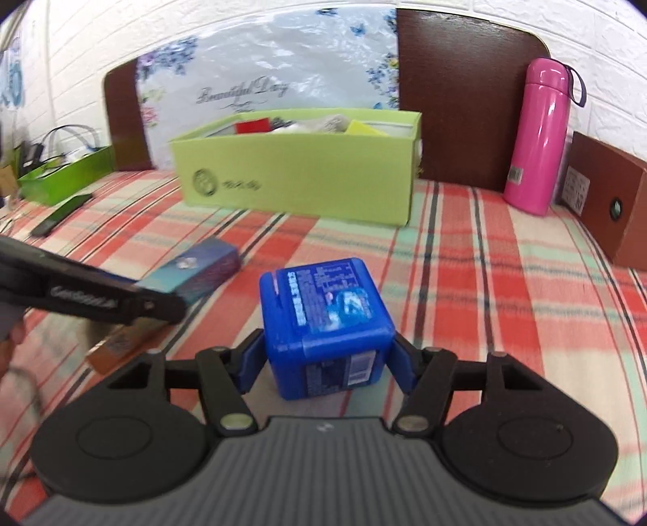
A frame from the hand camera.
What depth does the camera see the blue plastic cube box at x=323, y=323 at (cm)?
around 11.5 cm

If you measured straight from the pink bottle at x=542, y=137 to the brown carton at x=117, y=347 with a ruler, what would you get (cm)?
around 44.2 cm

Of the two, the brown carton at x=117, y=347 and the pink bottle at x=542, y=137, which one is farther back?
the pink bottle

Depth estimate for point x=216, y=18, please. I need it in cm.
around 35.3 cm

